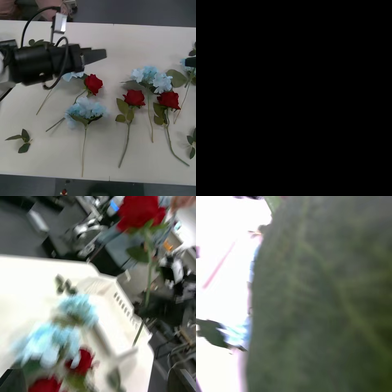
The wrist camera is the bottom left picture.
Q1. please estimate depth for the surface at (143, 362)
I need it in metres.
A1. ~0.836 metres

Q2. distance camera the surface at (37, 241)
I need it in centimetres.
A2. ~229.4 centimetres

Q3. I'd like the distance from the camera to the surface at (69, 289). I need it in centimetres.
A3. ~69.8 centimetres

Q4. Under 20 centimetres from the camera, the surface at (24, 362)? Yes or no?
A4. No

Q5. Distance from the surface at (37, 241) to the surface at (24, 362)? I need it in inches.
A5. ~89.8 inches

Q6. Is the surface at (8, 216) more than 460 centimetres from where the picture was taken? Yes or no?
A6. No

